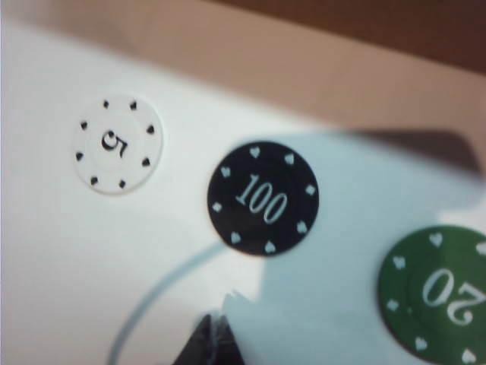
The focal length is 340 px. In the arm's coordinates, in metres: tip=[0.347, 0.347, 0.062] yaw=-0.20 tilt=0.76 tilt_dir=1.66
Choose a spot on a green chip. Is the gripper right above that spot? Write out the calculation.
Green chip: pixel (433, 274)
Where the gripper would land: (239, 302)
Error right in the picture ≈ 0.060 m
Error up in the picture ≈ 0.011 m
Picture right, in the arm's axes = (cos(yaw), sin(yaw)) = (cos(-0.20), sin(-0.20)) = (0.980, -0.199)
Picture up, in the arm's axes = (-sin(yaw), cos(yaw)) = (0.199, 0.980)
Move = error right × picture right + error up × picture up = 0.060 × (0.980, -0.199) + 0.011 × (0.199, 0.980) = (0.061, -0.001) m
Target = tip + move = (0.347, 0.347) + (0.061, -0.001) = (0.408, 0.346) m
Distance to move = √(0.061² + (-0.001)²) = 0.061 m
Lined up (within 0.02 m)? 0.061 ≥ 0.02, so no
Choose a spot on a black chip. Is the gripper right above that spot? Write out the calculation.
Black chip: pixel (263, 192)
Where the gripper would land: (239, 302)
Error right in the picture ≈ 0.010 m
Error up in the picture ≈ 0.037 m
Picture right, in the arm's axes = (cos(yaw), sin(yaw)) = (cos(-0.20), sin(-0.20)) = (0.980, -0.199)
Picture up, in the arm's axes = (-sin(yaw), cos(yaw)) = (0.199, 0.980)
Move = error right × picture right + error up × picture up = 0.010 × (0.980, -0.199) + 0.037 × (0.199, 0.980) = (0.017, 0.034) m
Target = tip + move = (0.347, 0.347) + (0.017, 0.034) = (0.364, 0.381) m
Distance to move = √(0.017² + 0.034²) = 0.038 m
Lined up (within 0.02 m)? 0.038 ≥ 0.02, so no
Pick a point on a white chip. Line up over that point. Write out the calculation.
White chip: pixel (117, 146)
Where the gripper would land: (239, 302)
Error right in the picture ≈ -0.048 m
Error up in the picture ≈ 0.056 m
Picture right, in the arm's axes = (cos(yaw), sin(yaw)) = (cos(-0.20), sin(-0.20)) = (0.980, -0.199)
Picture up, in the arm's axes = (-sin(yaw), cos(yaw)) = (0.199, 0.980)
Move = error right × picture right + error up × picture up = -0.048 × (0.980, -0.199) + 0.056 × (0.199, 0.980) = (-0.036, 0.064) m
Target = tip + move = (0.347, 0.347) + (-0.036, 0.064) = (0.311, 0.411) m
Distance to move = √((-0.036)² + 0.064²) = 0.073 m
Already lined up (within 0.02 m)? 0.073 ≥ 0.02, so no
